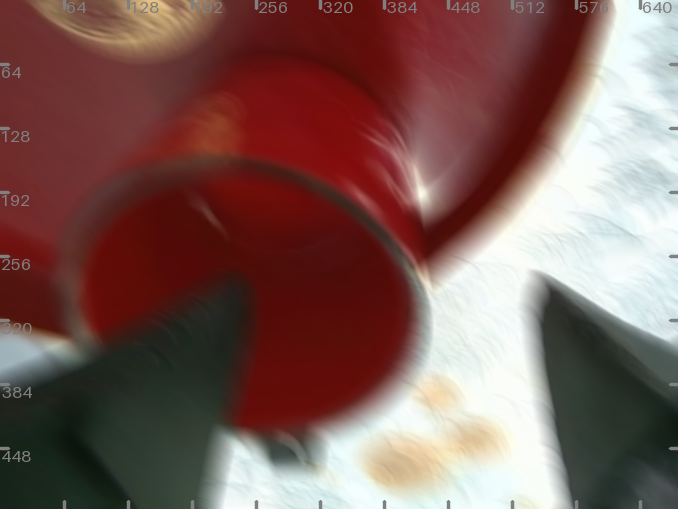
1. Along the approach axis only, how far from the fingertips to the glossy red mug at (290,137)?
23 mm.
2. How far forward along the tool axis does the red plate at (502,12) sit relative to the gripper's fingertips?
94 mm.
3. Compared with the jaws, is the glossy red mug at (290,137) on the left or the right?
Left.
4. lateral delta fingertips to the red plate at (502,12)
36 mm to the right.
